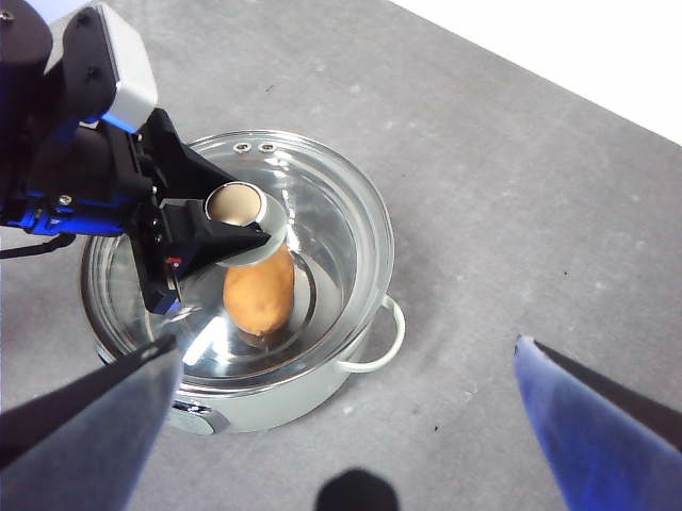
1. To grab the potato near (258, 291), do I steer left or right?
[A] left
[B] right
[A] left
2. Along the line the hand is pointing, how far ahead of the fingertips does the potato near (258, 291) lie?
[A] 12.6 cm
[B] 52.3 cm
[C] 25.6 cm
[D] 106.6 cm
[C] 25.6 cm
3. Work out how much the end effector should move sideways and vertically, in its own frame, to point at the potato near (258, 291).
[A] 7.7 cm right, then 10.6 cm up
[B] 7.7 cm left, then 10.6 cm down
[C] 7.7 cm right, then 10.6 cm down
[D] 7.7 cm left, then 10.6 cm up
[B] 7.7 cm left, then 10.6 cm down
